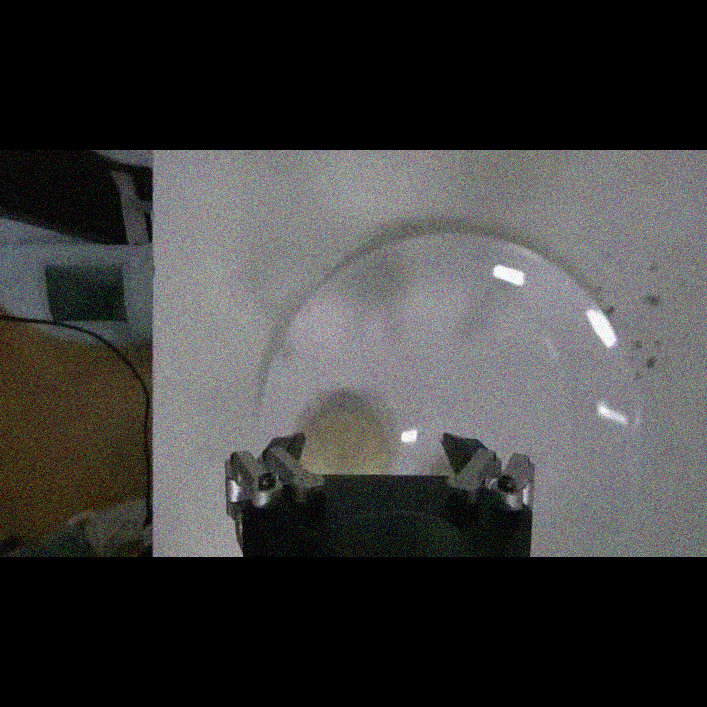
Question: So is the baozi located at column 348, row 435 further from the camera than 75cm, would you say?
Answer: No.

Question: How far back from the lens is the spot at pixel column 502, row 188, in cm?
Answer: 32.2

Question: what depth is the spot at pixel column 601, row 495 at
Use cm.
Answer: 32.6

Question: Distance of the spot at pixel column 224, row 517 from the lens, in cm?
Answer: 31.9

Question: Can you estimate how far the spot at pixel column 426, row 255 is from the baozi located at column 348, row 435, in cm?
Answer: 16.7

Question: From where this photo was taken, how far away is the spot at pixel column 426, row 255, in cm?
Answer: 30.1

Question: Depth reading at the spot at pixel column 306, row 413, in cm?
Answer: 31.0

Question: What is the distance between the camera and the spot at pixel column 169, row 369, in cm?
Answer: 31.4

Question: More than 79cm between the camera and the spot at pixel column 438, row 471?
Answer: No.

